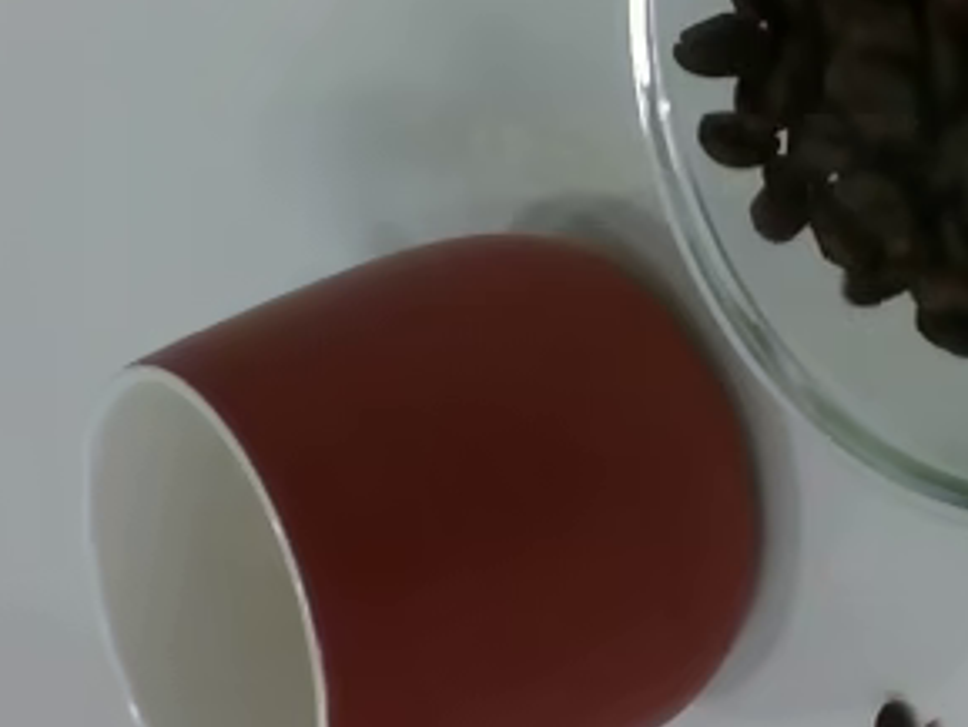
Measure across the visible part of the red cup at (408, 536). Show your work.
True size ≈ 11.3 cm
Edges: (111, 636), (737, 427)
Size in the image = √((737 − 111)² + (636 − 427)²) = 660 px
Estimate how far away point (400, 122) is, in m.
0.406
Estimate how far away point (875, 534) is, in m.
0.326
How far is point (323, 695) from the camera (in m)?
0.290
